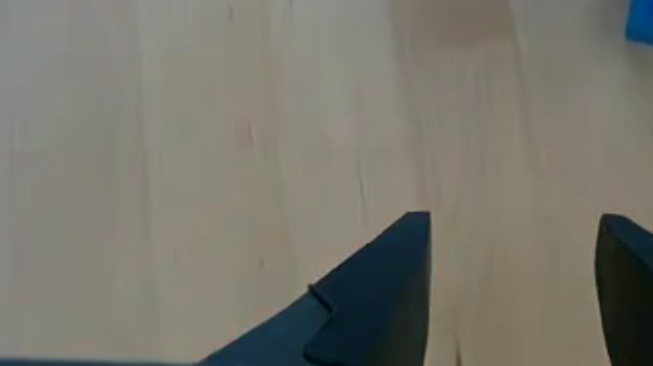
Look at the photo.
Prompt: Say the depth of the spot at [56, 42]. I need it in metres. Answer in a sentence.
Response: The depth of the spot at [56, 42] is 0.258 m.

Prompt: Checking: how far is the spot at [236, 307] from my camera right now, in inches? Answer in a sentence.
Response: The spot at [236, 307] has a depth from the camera of 9.3 in.

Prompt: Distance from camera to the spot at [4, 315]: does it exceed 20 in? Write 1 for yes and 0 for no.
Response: 0

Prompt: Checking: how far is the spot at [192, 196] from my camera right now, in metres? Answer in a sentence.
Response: In camera coordinates, the spot at [192, 196] has a depth of 0.243 m.

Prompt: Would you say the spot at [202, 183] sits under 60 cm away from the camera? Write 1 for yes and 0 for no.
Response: 1

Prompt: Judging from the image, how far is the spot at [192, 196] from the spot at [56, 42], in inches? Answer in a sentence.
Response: The straight-line distance between the spot at [192, 196] and the spot at [56, 42] is 3.1 in.

